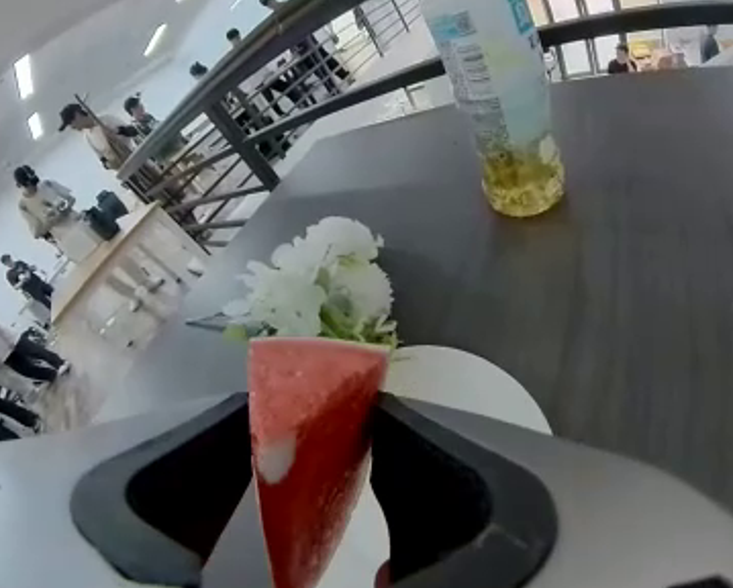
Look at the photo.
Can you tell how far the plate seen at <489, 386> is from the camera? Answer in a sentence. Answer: As far as I can tell, the plate seen at <489, 386> is 162 millimeters from the camera.
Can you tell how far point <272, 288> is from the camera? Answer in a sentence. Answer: The distance between the lens and point <272, 288> is 188 millimeters.
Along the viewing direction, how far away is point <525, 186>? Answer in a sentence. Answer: Along the camera's viewing axis, point <525, 186> is 205 millimeters out.
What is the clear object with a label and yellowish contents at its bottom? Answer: It is a plastic bottle.
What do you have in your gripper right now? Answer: I am holding a red wedge that looks like a slice of watermelon.
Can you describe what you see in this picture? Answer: A gripper holds a red wedge that looks like watermelon above a white plate on a dark table, with white flowers and a bottle nearby and people in a bright room beyond a railing.
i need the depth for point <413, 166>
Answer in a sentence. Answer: Point <413, 166> has a depth from the camera of 346 millimeters.
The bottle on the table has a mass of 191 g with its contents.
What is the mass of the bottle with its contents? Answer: 191 g
